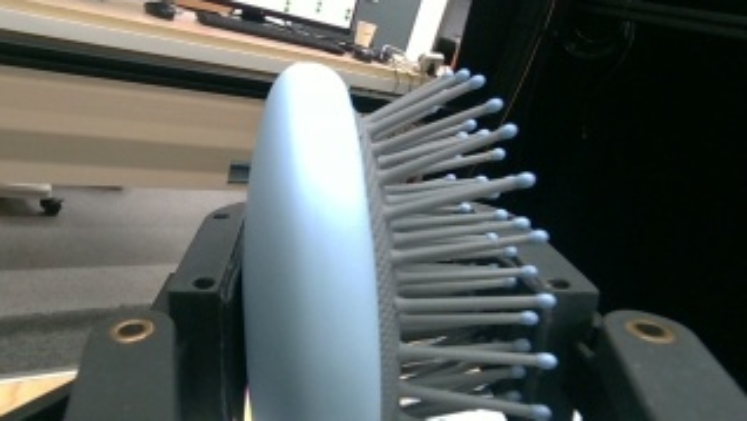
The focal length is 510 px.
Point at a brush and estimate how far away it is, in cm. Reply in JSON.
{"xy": [341, 356], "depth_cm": 6.6}
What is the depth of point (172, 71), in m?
0.906
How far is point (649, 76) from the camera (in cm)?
117.2
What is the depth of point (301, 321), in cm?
6.7
